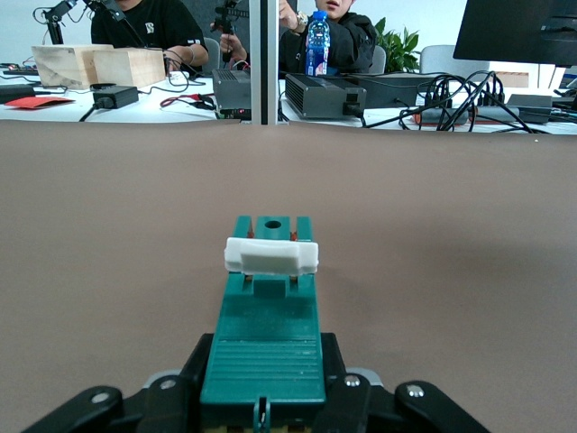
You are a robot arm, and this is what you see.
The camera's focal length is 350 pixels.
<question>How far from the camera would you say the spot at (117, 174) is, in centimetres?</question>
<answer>Maybe 36.9 centimetres.</answer>
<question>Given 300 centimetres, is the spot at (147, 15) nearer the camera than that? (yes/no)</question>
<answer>Yes.</answer>
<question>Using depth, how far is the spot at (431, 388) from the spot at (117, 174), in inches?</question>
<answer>roughly 14.2 inches</answer>
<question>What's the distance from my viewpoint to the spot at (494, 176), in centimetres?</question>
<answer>Close to 39.5 centimetres.</answer>
